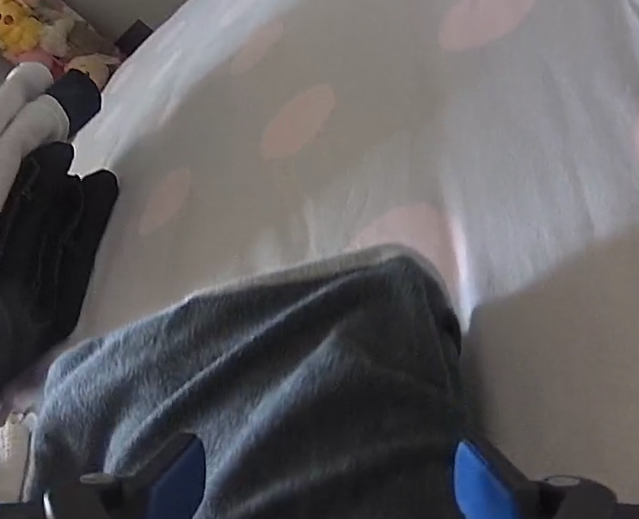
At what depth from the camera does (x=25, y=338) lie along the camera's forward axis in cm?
51.0

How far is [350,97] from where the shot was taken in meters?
0.41

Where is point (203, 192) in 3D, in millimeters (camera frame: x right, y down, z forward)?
(-88, -52, 483)

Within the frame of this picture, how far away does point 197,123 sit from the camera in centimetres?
58.6

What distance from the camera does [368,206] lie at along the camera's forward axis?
1.075 ft

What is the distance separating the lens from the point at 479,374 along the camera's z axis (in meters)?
0.23

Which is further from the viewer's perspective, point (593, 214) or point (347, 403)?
point (593, 214)

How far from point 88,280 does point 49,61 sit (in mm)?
1581

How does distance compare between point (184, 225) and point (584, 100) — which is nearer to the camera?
point (584, 100)

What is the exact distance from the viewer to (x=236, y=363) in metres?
0.20

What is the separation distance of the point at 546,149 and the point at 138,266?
0.34 meters

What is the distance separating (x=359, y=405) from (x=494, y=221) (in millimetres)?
124

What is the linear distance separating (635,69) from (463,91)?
0.10m

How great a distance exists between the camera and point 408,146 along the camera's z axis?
0.33 metres

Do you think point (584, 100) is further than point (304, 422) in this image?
Yes

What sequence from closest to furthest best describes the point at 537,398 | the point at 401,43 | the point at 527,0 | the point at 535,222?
the point at 537,398 → the point at 535,222 → the point at 527,0 → the point at 401,43

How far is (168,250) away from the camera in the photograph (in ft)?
1.53

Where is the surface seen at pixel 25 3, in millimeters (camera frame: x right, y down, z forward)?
(-918, -812, 1749)

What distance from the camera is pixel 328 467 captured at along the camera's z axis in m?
0.16

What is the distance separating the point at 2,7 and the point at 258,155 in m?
1.73

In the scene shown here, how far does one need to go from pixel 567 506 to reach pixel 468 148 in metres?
0.24

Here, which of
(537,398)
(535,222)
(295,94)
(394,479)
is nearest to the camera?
(394,479)

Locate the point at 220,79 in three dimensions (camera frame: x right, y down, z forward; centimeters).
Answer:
(-9.8, -17.9, 61.6)
